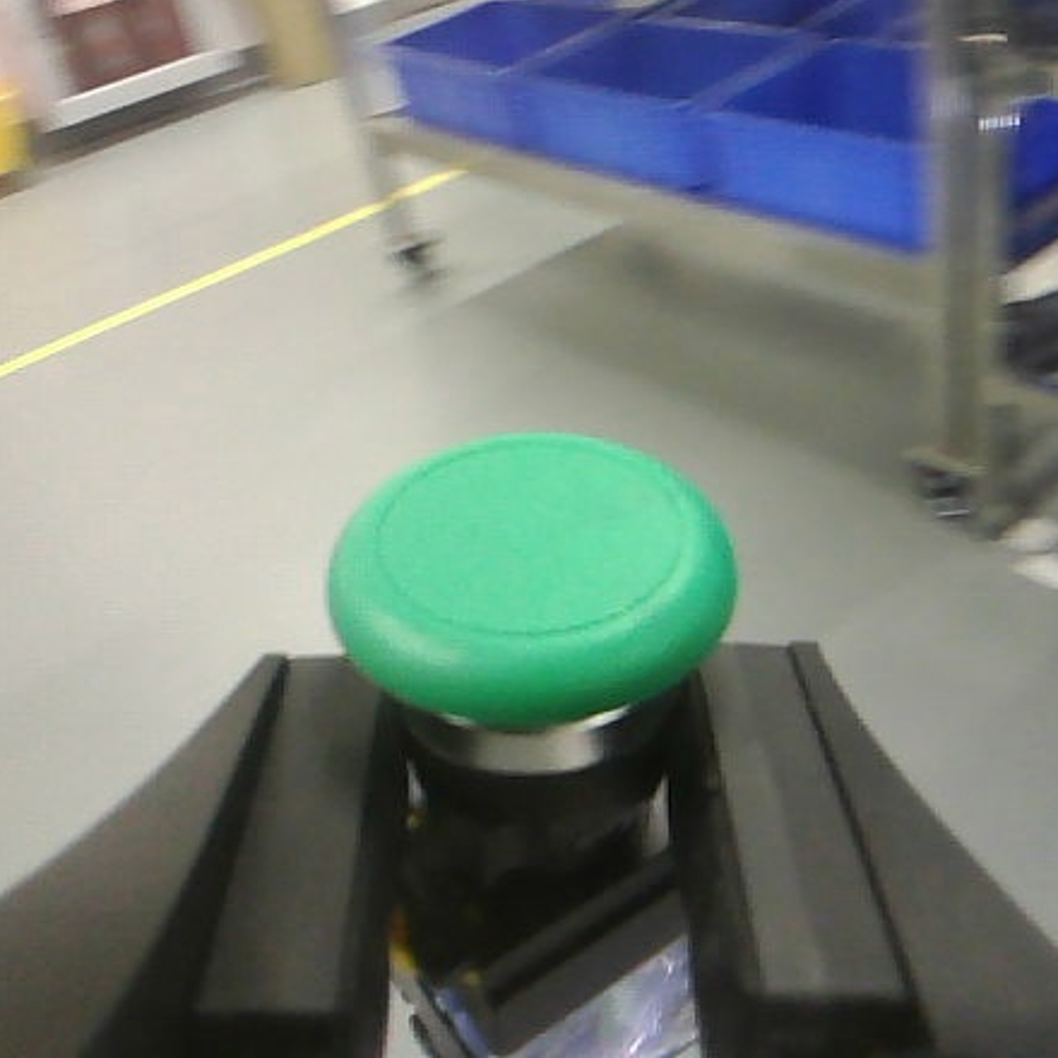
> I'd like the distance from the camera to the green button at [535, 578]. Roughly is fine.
It's roughly 0.10 m from the lens.
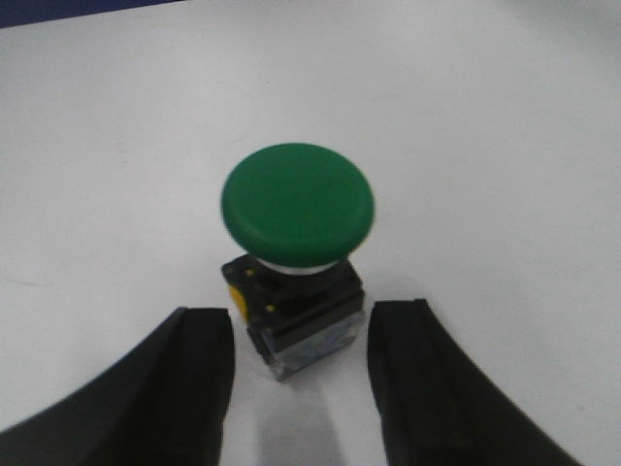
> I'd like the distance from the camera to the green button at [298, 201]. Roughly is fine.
It's roughly 0.11 m from the lens.
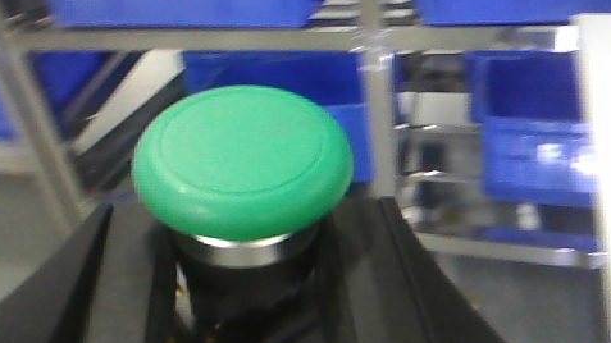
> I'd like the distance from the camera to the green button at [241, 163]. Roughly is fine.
It's roughly 0.10 m from the lens.
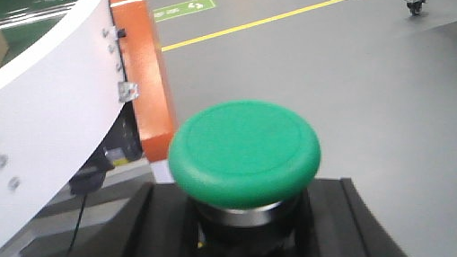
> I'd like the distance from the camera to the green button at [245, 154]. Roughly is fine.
It's roughly 0.10 m from the lens.
